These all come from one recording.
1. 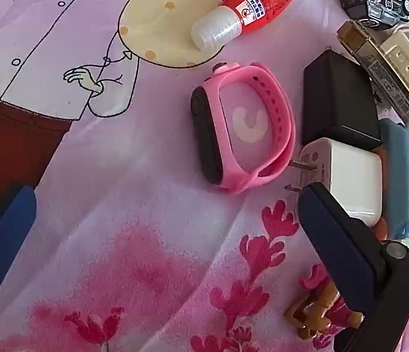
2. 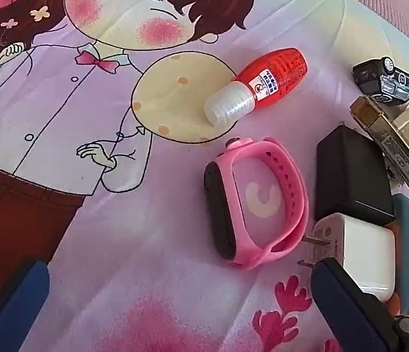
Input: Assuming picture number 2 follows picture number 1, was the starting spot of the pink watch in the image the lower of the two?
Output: no
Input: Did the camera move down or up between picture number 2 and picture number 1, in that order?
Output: down
